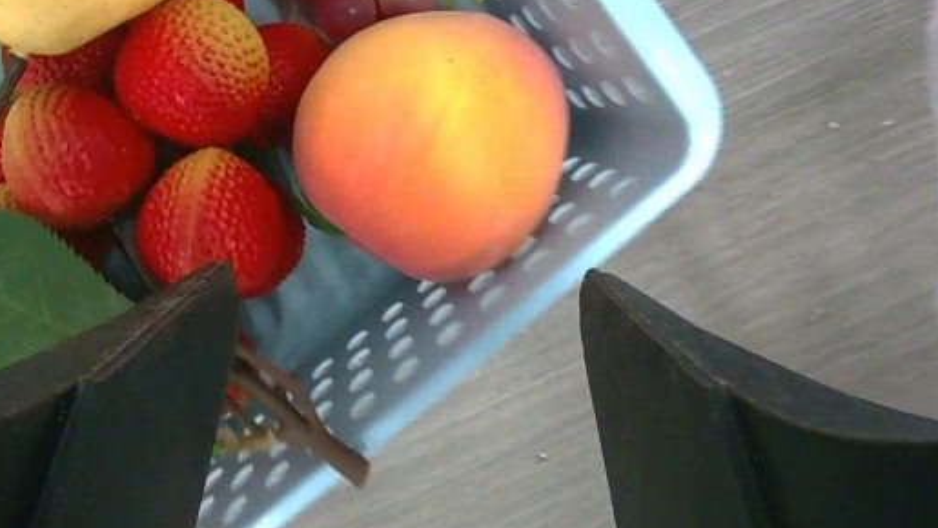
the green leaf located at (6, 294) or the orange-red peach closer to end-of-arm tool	orange-red peach
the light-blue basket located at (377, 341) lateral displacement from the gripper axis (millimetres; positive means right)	-10
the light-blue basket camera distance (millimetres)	214
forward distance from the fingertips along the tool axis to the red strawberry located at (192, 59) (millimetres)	52
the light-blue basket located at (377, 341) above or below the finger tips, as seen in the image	below
